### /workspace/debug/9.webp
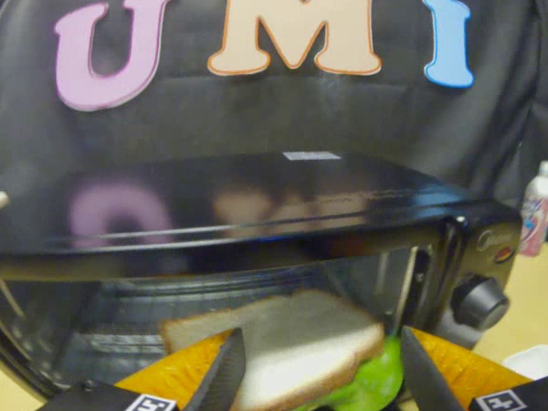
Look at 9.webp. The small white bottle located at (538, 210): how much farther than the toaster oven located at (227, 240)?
roughly 25.3cm
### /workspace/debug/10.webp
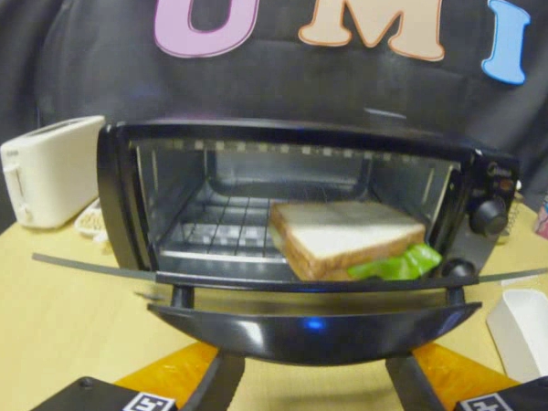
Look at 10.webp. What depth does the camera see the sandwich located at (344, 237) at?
roughly 21.3cm
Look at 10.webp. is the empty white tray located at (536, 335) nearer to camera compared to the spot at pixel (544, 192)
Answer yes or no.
yes
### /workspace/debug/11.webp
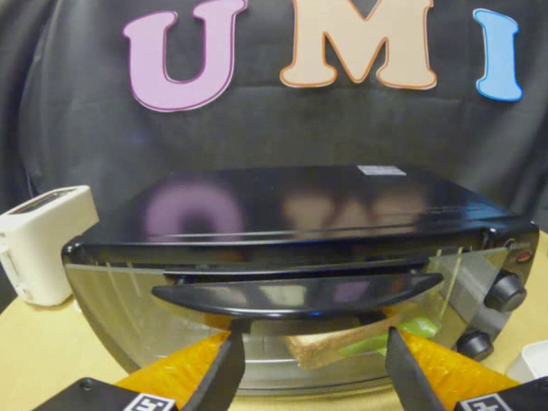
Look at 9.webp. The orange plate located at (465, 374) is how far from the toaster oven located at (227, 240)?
roughly 10.2cm
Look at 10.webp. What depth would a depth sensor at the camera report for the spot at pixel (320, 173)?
roughly 40.2cm
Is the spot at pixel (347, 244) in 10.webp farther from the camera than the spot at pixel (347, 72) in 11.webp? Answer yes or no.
no
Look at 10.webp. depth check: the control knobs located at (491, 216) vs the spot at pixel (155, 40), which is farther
the spot at pixel (155, 40)
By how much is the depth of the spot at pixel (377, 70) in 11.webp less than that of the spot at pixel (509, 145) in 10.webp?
9.7cm
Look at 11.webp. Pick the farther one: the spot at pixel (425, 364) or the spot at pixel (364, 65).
the spot at pixel (364, 65)
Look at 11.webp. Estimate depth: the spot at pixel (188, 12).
roughly 49.5cm
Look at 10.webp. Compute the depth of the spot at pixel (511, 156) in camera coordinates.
roughly 17.8cm
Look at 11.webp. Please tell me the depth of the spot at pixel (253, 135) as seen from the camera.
roughly 58.9cm
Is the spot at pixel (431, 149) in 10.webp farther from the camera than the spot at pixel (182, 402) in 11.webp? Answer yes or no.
yes
